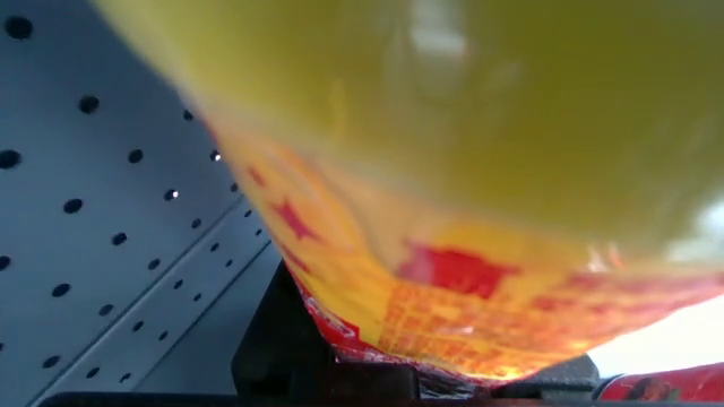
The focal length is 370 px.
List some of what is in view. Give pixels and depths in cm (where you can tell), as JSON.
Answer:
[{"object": "pegboard", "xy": [78, 226], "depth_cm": 12.2}, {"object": "chips can", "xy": [475, 170]}]

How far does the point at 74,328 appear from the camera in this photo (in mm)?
141

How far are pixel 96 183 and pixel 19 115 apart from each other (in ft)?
0.099

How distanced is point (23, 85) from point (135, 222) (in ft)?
0.199

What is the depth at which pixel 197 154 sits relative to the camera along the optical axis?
0.484 ft

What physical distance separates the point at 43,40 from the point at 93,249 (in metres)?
0.072

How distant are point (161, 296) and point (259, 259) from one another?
0.066 metres

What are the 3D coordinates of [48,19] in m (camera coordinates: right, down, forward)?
(-0.076, -0.046, 0.088)

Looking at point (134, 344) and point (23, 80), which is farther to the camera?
point (134, 344)

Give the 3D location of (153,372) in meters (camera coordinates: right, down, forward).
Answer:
(-0.112, 0.089, 0.198)

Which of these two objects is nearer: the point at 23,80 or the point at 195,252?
the point at 23,80

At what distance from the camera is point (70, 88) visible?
100 millimetres

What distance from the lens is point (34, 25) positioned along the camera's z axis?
3.42 inches

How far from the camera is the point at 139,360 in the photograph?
184mm

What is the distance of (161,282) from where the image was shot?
16.9 cm

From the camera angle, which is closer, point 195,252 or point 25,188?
point 25,188

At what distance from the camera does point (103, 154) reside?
4.58 inches

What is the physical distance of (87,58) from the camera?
9.9 centimetres
